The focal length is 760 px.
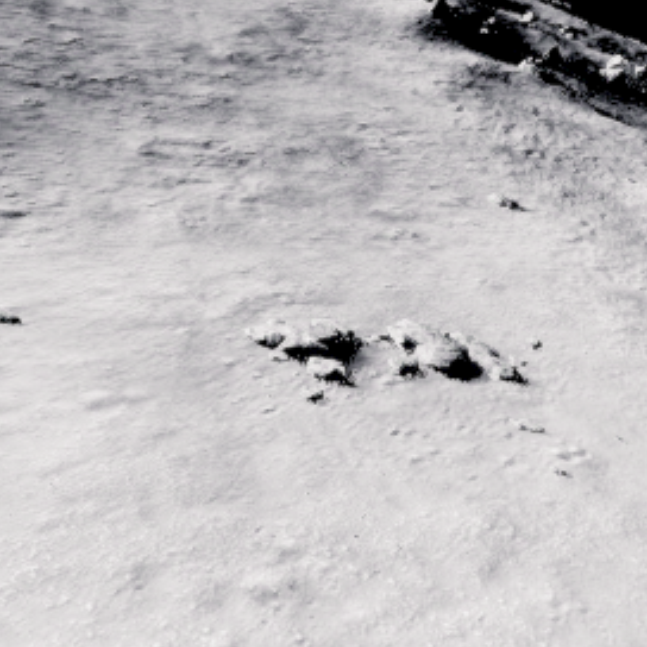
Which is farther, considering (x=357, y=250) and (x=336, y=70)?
(x=336, y=70)

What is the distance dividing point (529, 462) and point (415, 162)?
3389 centimetres

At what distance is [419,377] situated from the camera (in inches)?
769

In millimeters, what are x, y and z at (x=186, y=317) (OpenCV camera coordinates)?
(-3666, -302, 20732)

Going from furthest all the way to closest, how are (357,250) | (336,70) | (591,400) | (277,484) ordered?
(336,70) → (357,250) → (591,400) → (277,484)

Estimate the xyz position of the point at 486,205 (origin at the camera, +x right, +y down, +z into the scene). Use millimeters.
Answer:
(9130, -6792, 42581)

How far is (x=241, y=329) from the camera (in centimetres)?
2054

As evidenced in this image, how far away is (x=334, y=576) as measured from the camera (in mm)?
12081

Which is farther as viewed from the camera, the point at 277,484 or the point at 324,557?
the point at 277,484

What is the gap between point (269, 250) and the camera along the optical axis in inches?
1083

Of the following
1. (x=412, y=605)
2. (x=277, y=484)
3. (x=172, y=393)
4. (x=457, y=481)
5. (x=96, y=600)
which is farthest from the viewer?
(x=172, y=393)

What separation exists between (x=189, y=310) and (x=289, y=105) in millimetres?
33675

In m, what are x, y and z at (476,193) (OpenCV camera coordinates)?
(9.02, -7.80, 44.49)

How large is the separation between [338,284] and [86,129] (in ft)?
57.6

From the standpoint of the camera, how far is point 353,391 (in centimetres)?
1814

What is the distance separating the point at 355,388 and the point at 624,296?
55.3ft

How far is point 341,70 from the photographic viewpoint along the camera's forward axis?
206ft

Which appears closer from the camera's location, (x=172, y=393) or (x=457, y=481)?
(x=457, y=481)

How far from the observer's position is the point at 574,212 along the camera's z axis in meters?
44.5

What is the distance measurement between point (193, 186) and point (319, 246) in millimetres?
7626

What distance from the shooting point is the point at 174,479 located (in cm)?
1378

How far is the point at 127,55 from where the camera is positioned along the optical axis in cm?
4949

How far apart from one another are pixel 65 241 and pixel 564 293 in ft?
59.2
